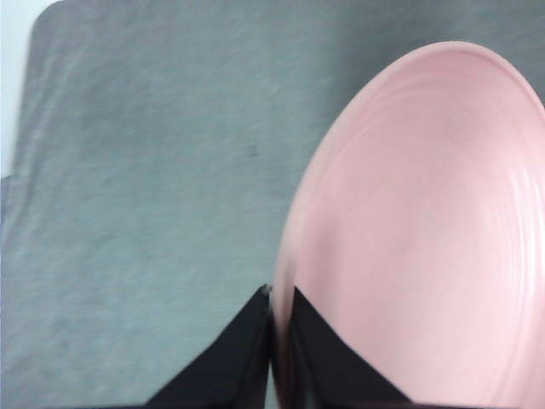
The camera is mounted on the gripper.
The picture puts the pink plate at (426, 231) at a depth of 184 mm.
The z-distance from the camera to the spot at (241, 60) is 518 mm.
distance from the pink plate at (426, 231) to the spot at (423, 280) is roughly 23 mm
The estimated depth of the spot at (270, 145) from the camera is 481 mm.
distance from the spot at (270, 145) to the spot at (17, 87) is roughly 412 mm
